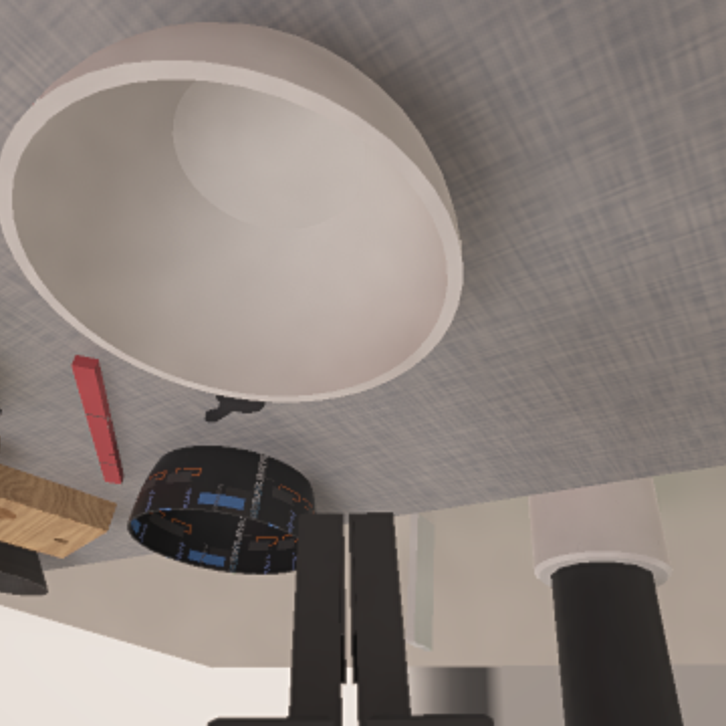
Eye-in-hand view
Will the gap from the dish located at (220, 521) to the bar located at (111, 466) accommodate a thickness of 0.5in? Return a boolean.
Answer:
True
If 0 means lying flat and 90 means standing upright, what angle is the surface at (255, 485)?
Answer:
83 deg
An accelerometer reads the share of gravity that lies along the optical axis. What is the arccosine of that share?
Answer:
54 deg
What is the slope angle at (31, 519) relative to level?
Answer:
1 deg
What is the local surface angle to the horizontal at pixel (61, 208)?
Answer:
73 deg
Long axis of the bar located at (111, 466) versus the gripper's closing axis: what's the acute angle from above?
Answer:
78 deg
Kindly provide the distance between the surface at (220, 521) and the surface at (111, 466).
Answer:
3.7in
